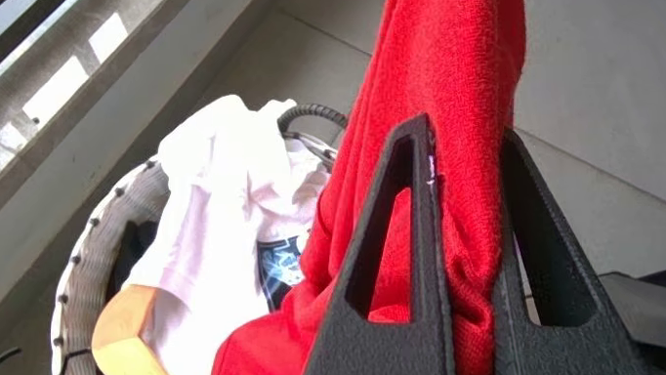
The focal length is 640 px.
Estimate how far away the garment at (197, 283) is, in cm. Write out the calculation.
Real size ≈ 14.1 cm
Opposite edges: (132, 268), (268, 301)
Apparent size = √((268 − 132)² + (301 − 268)²) = 140 px
Distance from the camera = focal length × real size / apparent size = 640 × 14.1 / 140 = 64.5 cm
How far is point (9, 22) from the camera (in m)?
0.735
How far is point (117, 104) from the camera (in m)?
0.861
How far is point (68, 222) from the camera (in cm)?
86.0
